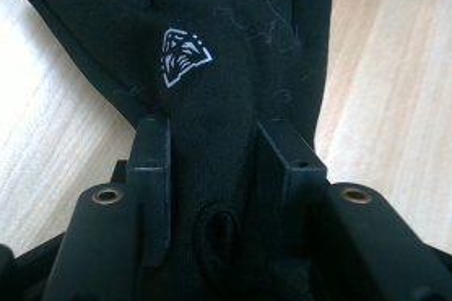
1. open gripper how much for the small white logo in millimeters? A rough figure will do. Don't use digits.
Thirteen millimetres.
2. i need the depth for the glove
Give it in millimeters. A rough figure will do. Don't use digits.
One hundred two millimetres.
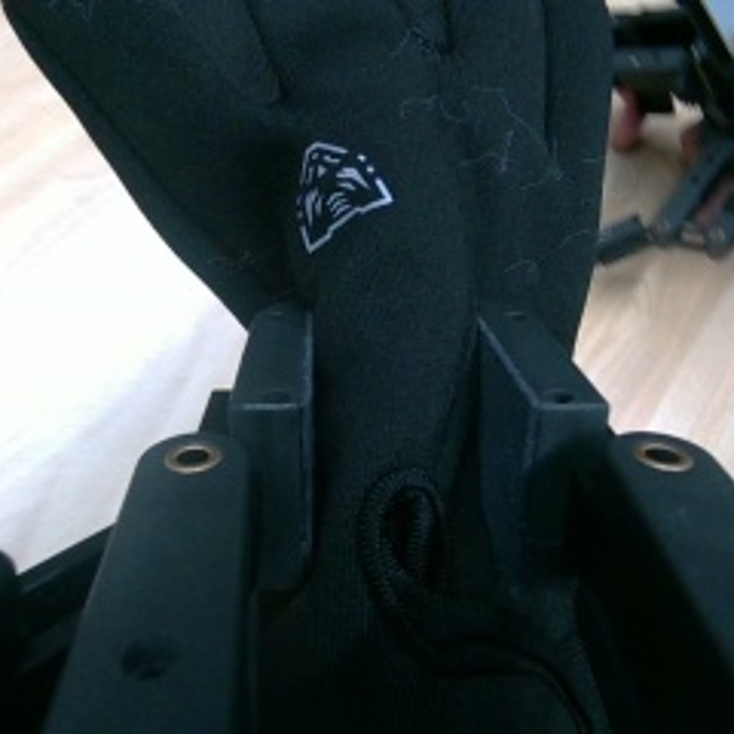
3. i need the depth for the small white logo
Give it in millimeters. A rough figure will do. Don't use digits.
One hundred two millimetres.
